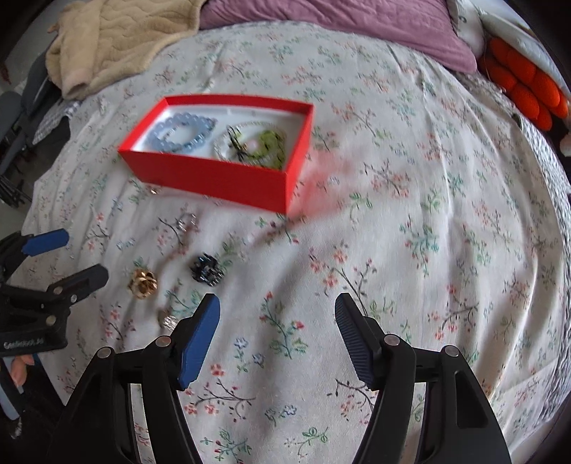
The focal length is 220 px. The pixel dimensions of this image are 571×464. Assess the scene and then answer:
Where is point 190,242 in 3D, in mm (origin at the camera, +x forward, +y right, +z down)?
(184, -79, 1)

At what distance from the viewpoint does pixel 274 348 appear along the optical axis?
0.149 metres

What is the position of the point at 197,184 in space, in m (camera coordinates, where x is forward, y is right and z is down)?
(0.186, -0.074, -0.052)

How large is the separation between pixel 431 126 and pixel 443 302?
0.769 ft

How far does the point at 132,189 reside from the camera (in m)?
0.208

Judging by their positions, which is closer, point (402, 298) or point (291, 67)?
point (402, 298)

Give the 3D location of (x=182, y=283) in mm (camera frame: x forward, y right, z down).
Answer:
(173, -83, 36)

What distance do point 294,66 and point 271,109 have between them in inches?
6.70

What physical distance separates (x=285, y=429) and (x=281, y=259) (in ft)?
0.452

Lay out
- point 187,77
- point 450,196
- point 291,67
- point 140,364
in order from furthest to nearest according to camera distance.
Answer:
point 187,77 > point 291,67 > point 450,196 > point 140,364

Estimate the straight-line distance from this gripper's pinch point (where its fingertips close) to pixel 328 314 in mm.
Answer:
48

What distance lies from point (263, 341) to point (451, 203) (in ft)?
0.764

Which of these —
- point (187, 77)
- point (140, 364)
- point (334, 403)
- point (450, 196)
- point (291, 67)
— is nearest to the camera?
point (140, 364)

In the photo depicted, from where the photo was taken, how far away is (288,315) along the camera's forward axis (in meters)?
0.159

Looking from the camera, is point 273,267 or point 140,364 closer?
point 140,364

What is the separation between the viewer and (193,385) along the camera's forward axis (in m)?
0.136

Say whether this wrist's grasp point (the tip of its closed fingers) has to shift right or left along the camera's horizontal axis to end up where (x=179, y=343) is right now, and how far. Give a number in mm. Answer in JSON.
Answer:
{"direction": "left", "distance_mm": 40}

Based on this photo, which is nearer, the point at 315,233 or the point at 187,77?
the point at 315,233

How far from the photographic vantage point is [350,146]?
0.215 meters

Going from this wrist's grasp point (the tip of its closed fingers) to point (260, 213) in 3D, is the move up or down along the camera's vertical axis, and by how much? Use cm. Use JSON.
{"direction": "up", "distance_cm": 6.1}

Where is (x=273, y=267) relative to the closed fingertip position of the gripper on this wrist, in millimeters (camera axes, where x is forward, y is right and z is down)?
(43, -6, -16)

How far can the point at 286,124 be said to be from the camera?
0.603 feet

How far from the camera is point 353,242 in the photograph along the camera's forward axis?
0.172 m

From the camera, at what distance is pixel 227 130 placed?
0.190 metres

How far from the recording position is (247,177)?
0.513 ft

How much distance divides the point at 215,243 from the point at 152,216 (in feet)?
0.268
